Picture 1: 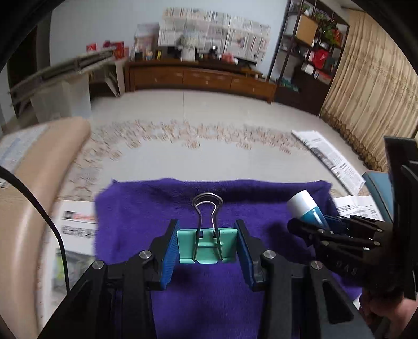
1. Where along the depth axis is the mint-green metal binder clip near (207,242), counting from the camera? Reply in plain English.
The mint-green metal binder clip near (207,242) is at a depth of 102mm.
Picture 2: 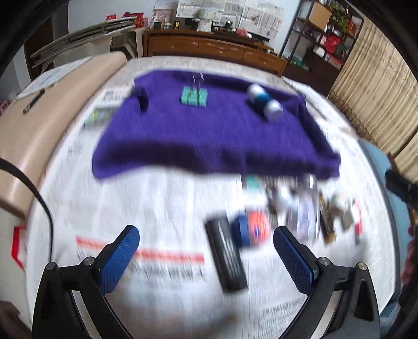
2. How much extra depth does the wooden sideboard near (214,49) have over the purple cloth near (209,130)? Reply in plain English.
The difference in camera distance, the wooden sideboard near (214,49) minus the purple cloth near (209,130), is 1229mm.
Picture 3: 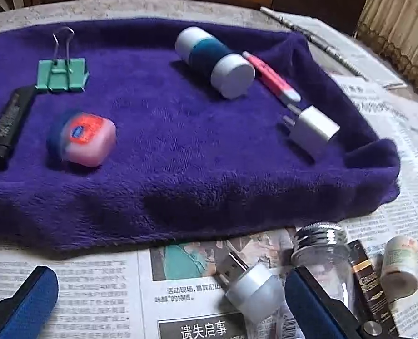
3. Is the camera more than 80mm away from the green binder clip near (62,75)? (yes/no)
yes
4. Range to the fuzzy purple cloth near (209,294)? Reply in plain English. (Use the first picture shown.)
The image puts the fuzzy purple cloth near (209,294) at a depth of 132mm.
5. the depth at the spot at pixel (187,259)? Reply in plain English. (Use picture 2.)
The camera is separated from the spot at pixel (187,259) by 134mm.
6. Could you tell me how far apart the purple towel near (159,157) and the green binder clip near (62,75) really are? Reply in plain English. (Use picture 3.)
Straight-line distance, the purple towel near (159,157) to the green binder clip near (62,75): 112mm.
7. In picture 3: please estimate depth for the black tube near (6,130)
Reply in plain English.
The image puts the black tube near (6,130) at a depth of 146mm.
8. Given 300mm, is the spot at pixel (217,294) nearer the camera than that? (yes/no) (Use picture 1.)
yes
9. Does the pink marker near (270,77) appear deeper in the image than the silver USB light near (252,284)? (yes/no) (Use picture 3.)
yes
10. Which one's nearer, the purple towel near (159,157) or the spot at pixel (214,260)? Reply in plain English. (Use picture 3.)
When the purple towel near (159,157) and the spot at pixel (214,260) are compared by distance to the camera, the closer is the spot at pixel (214,260).
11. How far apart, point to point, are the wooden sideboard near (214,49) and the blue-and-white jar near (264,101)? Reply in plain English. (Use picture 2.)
The actual distance between the wooden sideboard near (214,49) and the blue-and-white jar near (264,101) is close to 1880mm.
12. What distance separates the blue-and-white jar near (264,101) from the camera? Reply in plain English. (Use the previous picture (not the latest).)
The scene depth at the blue-and-white jar near (264,101) is 246mm.
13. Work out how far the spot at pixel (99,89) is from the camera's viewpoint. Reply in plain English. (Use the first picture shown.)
The spot at pixel (99,89) has a depth from the camera of 1450mm.
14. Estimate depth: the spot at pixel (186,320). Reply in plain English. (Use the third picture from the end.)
The depth of the spot at pixel (186,320) is 107mm.
